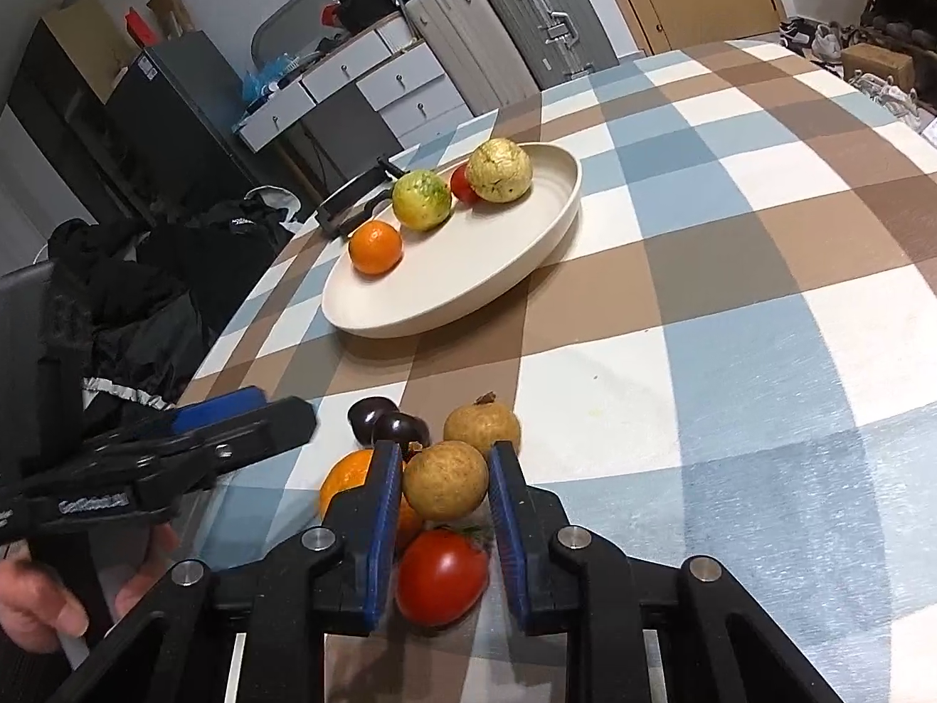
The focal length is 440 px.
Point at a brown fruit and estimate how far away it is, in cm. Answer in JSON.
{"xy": [447, 480], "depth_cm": 10.7}
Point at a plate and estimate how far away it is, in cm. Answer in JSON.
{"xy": [494, 285], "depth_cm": 20.9}
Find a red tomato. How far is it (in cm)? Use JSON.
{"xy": [440, 576], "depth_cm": 11.8}
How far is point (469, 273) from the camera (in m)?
0.260
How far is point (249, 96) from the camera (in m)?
1.871
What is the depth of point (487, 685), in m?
0.106
